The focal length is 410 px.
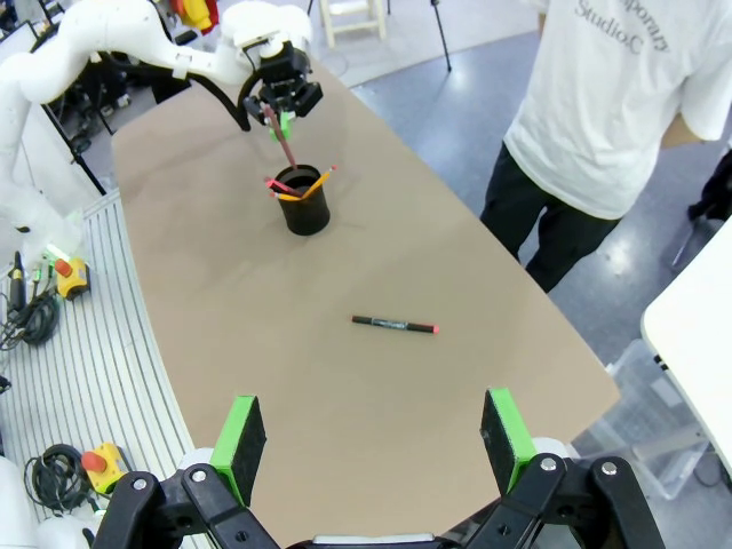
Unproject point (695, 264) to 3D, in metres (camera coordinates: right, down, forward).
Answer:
(0.653, -0.038, 0.635)

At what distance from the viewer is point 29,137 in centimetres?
93.7

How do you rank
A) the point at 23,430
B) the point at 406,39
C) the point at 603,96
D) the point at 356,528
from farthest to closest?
the point at 406,39 → the point at 23,430 → the point at 603,96 → the point at 356,528

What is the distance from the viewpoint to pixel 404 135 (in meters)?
2.152

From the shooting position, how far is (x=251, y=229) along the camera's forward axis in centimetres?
75.1

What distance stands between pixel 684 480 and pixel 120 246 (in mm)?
1938

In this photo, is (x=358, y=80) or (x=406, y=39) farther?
(x=406, y=39)

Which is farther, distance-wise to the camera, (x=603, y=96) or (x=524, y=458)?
(x=603, y=96)

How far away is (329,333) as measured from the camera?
63.8 cm

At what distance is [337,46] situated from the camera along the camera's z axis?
266.9 cm

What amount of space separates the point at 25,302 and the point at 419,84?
93.05 inches

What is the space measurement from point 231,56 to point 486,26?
2902 millimetres

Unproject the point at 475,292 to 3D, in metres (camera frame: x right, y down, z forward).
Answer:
(0.175, 0.013, 0.651)

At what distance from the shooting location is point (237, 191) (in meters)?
0.803

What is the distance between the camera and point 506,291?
646 millimetres

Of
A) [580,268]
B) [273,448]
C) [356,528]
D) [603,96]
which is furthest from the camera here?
[580,268]

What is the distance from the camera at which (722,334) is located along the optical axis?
55.9 centimetres

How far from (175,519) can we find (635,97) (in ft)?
2.646

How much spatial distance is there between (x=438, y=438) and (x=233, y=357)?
1.110 ft

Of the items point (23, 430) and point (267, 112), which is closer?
point (267, 112)

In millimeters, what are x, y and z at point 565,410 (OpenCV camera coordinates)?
(294, 186, 545)

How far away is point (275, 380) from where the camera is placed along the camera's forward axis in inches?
23.99

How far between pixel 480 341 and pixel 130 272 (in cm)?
81.6
